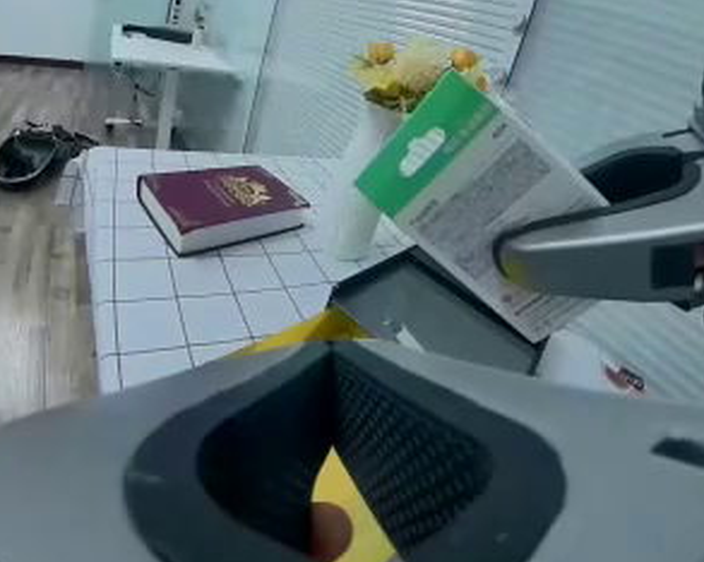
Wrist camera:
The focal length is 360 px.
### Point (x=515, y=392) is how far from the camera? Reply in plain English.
Roughly 0.09 metres.

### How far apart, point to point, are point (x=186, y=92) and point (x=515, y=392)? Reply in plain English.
That's roughly 2.93 metres.

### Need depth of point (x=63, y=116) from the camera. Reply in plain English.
Its depth is about 2.05 metres.

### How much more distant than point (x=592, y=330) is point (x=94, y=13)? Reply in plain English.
Close to 1.93 metres.

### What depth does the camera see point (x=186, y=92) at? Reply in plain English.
Somewhere near 2.31 metres.

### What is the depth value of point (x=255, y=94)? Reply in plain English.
Maybe 1.38 metres.

